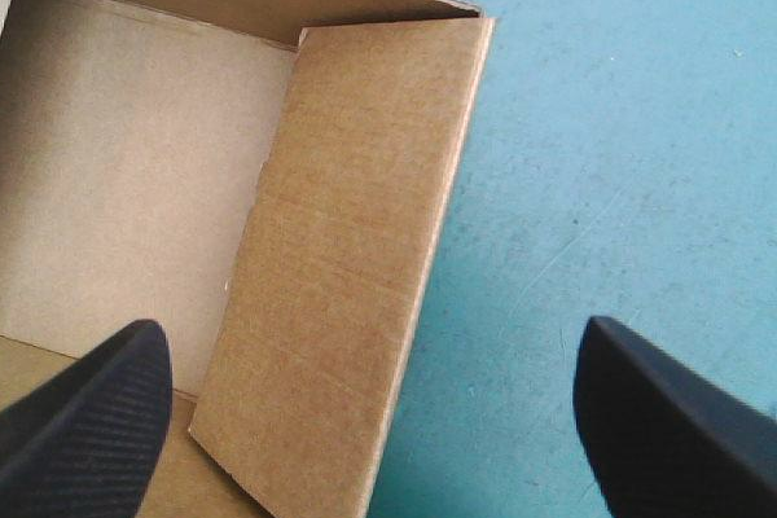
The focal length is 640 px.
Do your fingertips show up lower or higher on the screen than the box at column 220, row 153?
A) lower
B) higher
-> A
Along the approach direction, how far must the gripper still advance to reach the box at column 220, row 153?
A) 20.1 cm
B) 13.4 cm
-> A
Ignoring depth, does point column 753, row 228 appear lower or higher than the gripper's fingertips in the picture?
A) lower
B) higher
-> B
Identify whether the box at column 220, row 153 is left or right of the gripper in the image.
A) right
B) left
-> B
